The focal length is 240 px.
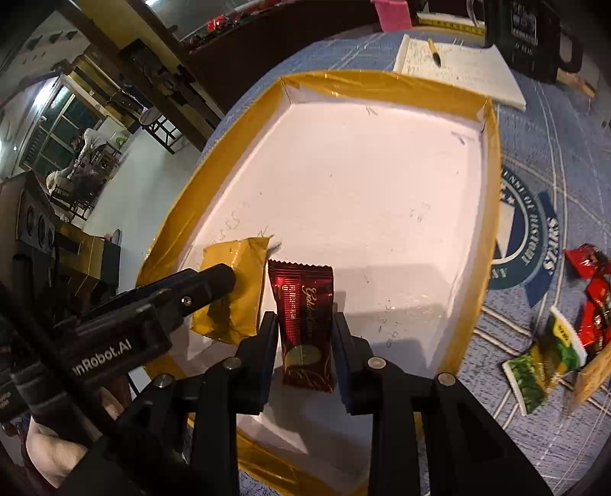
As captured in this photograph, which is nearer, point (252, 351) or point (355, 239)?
point (252, 351)

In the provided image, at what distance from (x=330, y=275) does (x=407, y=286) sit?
0.057 meters

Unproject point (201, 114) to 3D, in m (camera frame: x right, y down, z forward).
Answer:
(-0.541, -0.768, 1.006)

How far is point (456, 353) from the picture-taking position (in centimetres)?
8.8

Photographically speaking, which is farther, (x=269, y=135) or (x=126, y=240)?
(x=126, y=240)

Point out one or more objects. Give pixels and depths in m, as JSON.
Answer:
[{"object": "maroon packet", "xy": [306, 324], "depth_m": 0.117}]

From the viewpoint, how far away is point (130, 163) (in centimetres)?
263.3

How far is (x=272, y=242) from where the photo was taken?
0.181m

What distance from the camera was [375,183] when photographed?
0.169m

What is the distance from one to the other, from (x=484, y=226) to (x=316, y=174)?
0.449ft

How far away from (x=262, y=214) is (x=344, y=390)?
155 mm

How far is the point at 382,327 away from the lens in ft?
0.435

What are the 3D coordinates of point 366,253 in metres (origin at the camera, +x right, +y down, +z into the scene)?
(0.042, -0.003, 0.153)

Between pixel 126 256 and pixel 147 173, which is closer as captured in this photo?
pixel 126 256

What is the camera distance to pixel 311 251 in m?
0.167

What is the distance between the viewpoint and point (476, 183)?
0.139 meters

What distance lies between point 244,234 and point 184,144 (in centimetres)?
237.7

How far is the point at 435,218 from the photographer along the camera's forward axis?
5.63 inches
